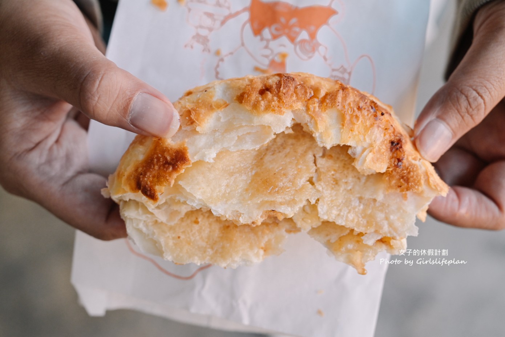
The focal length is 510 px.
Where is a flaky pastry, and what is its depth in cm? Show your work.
Pixel: (274, 174)
Edges: (110, 184), (431, 166)
Span in pixels = √((431 - 110)² + (184 - 166)²) = 322 px
True span ≈ 11.0 cm
Depth = focal length · true span / span in pixels = 510 · 11.0 / 322 = 17.4 cm
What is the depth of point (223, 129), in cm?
16.8
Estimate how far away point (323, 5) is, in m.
0.235
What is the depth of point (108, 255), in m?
0.240
